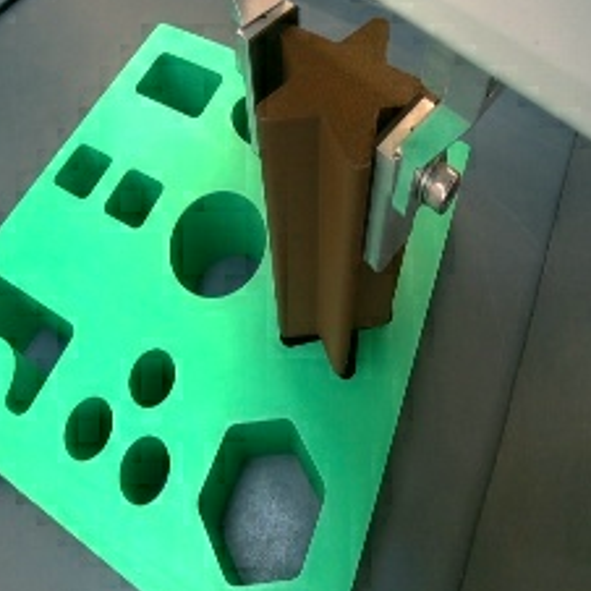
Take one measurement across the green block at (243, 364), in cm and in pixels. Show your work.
Actual span: about 22.9 cm
Edge pixels: (23, 197), (384, 471)
Apparent span = sqrt((384 - 23)^2 + (471 - 197)^2) = 453 px
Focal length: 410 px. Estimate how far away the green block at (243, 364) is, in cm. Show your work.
Depth = focal length * actual span / apparent span = 410 * 22.9 / 453 = 20.7 cm
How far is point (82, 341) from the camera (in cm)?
20.0
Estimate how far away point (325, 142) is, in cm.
12.0
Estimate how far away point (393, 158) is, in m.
0.107
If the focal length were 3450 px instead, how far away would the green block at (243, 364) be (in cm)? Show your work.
Depth = focal length * actual span / apparent span = 3450 * 22.9 / 453 = 174.4 cm
